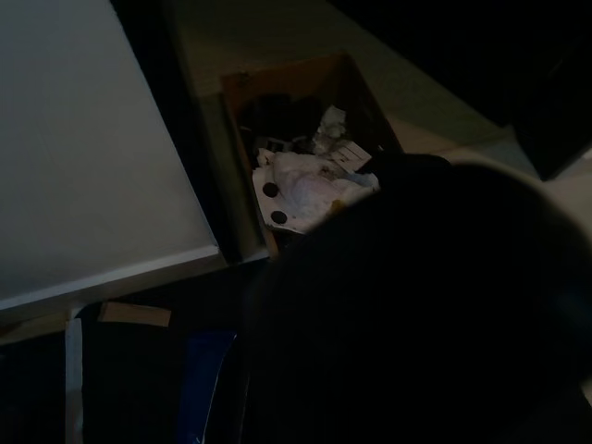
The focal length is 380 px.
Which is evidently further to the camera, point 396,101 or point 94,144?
point 396,101

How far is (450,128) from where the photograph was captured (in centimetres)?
100.3

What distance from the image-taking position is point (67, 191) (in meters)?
0.461

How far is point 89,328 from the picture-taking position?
29.61 inches

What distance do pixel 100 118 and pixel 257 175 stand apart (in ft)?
1.117

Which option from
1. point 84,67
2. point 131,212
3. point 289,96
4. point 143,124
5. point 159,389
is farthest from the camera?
point 289,96

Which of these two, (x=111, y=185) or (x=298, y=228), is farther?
(x=298, y=228)

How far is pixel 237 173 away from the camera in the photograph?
2.970 feet

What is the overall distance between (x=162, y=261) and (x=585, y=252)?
0.678m

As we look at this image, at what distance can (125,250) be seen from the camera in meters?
0.647

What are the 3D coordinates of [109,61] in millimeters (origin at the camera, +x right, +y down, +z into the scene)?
(-158, -135, 323)

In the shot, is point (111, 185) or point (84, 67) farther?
point (111, 185)

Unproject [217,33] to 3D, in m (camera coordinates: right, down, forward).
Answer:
(-0.229, -0.559, 1.138)

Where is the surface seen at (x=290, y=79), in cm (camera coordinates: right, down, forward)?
(-0.6, -32.5, 88.0)

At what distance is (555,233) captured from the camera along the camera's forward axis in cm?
14.9

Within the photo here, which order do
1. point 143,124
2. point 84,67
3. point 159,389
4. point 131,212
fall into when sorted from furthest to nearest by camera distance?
point 159,389 > point 131,212 > point 143,124 > point 84,67

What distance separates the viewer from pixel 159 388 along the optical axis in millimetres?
702

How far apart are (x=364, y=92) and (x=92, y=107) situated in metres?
0.604

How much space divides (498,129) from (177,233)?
874 millimetres

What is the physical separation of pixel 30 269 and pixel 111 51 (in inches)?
17.95

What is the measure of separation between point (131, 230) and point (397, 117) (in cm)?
74.1

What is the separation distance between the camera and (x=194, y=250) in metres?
0.732

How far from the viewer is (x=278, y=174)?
2.238 feet
